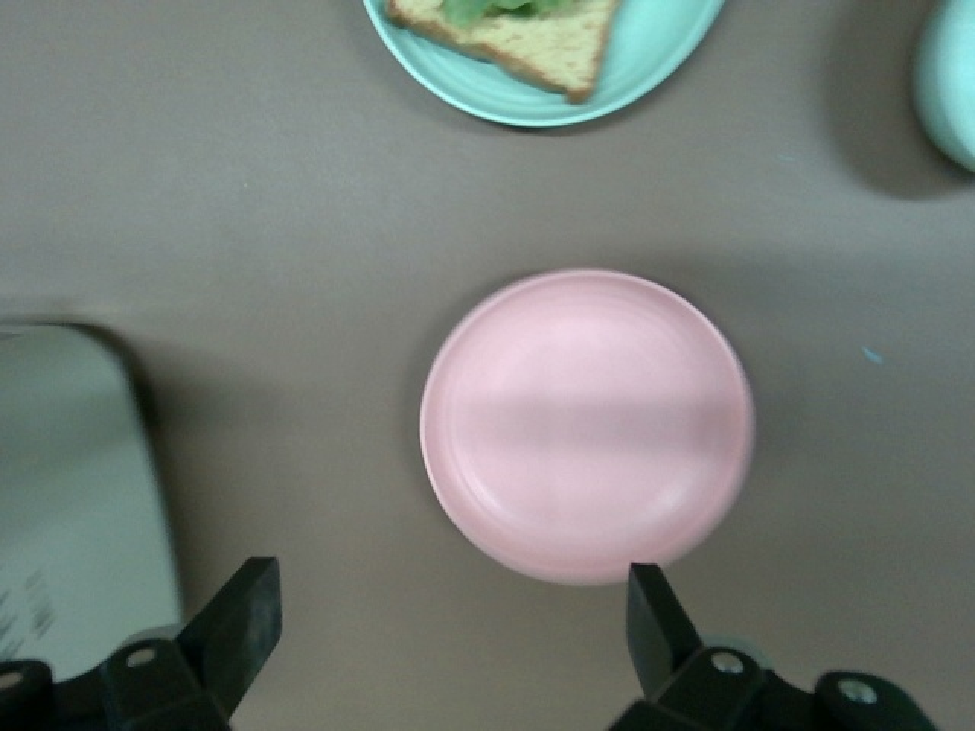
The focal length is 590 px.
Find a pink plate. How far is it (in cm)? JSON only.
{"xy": [587, 427], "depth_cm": 37.9}
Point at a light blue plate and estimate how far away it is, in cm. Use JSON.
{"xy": [655, 31], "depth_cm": 31.5}
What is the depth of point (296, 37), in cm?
33.5
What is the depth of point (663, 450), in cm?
37.9
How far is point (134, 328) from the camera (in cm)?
37.9
